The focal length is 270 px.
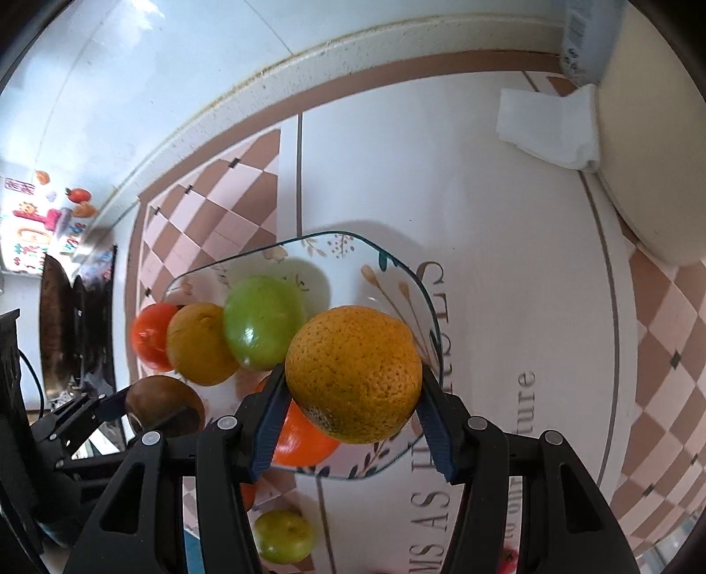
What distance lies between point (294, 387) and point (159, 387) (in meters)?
0.12

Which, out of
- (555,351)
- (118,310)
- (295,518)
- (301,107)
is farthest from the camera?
(118,310)

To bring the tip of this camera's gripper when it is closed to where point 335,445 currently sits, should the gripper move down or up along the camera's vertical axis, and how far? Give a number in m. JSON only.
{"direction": "down", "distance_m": 0.047}

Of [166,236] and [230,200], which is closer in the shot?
[230,200]

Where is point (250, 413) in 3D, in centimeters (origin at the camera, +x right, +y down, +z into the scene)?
(-3.3, 3.8, 8.0)

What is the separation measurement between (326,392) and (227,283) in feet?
0.51

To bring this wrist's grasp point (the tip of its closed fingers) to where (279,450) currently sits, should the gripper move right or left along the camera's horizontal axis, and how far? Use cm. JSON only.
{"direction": "left", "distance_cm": 4.1}

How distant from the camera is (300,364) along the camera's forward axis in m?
0.10

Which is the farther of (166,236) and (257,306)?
(166,236)

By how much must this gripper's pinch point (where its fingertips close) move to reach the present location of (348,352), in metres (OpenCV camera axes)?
(-0.002, -0.019, -0.038)

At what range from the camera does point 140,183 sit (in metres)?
0.30

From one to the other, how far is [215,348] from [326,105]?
232mm

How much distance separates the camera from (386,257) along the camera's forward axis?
147mm

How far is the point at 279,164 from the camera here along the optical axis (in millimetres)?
222

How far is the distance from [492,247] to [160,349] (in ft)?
0.87

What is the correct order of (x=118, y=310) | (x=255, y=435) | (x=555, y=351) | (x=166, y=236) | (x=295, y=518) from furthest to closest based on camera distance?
(x=118, y=310) → (x=166, y=236) → (x=295, y=518) → (x=555, y=351) → (x=255, y=435)

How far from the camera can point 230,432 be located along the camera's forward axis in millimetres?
69

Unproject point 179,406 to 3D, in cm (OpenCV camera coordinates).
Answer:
(-10.9, 6.8, 13.9)

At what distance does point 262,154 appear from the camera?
232mm

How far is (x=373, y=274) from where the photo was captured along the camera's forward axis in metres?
0.16

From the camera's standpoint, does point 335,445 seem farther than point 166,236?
No

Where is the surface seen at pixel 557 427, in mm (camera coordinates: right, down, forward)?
(134, 83, 125)

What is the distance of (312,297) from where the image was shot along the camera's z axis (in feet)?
0.61

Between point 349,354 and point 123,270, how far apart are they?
45.5 centimetres

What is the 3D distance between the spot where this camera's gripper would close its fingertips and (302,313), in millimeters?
47

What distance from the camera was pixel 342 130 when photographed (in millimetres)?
201

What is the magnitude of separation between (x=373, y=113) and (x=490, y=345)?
0.662 feet
